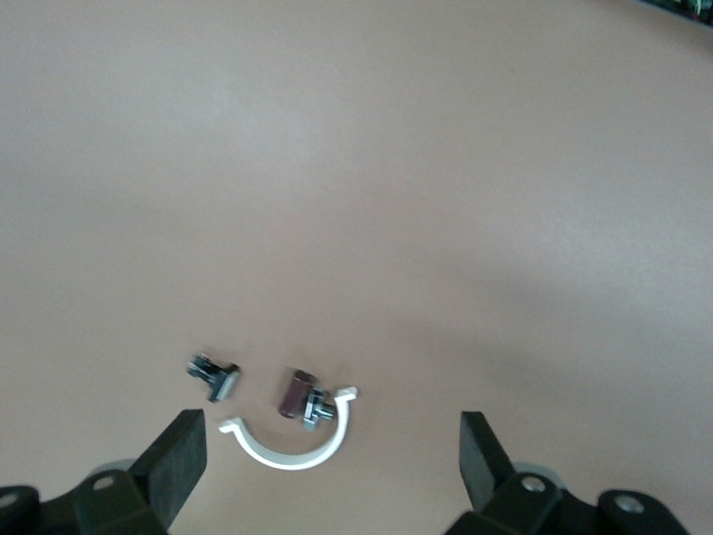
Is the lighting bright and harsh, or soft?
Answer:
The lighting is soft and fairly even, with faint shadows on the surface.
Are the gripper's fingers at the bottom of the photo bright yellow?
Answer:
No, they're black.
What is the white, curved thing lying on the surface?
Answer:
It is a C-shaped piece that looks like plastic, with small bent ends.
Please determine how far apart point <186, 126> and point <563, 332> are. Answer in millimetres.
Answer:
Just about 566mm.
